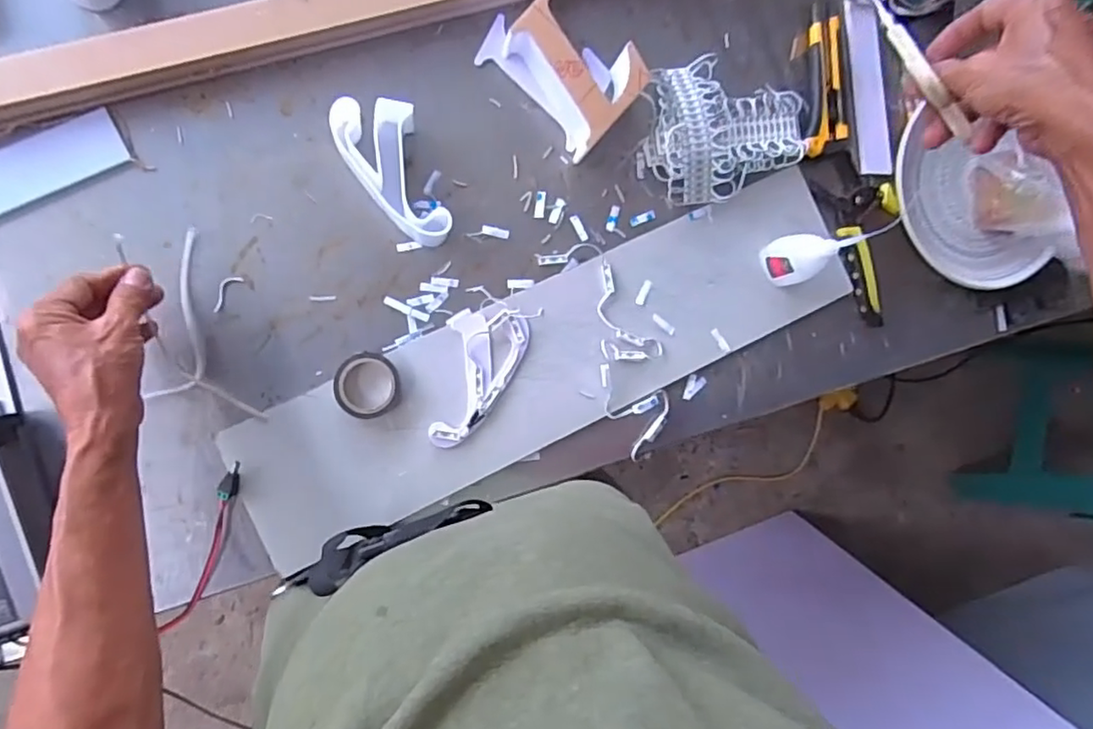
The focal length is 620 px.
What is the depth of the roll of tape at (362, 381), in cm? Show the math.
Edges: (366, 351), (366, 419)
Real size ≈ 6.0 cm
Size in pixels = 419 - 351 = 68 px
Distance from the camera = focal length * real size / size in pixels = 620 * 6.0 / 68 = 54.7 cm
